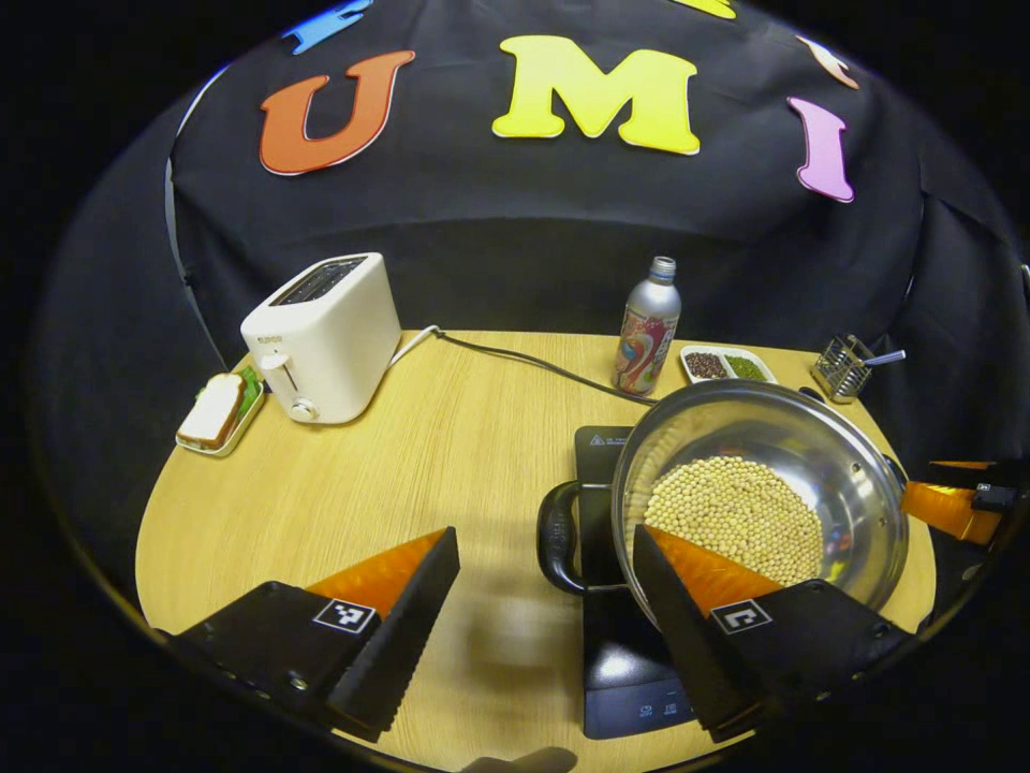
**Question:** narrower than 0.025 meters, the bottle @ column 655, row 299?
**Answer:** no

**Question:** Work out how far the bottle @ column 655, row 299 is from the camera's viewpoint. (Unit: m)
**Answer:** 0.327 meters

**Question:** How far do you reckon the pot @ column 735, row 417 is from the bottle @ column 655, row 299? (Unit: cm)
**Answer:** 15.4 centimeters

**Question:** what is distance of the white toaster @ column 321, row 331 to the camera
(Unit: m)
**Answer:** 0.266 meters

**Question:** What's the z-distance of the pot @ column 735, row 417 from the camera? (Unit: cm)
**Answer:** 27.1 centimeters

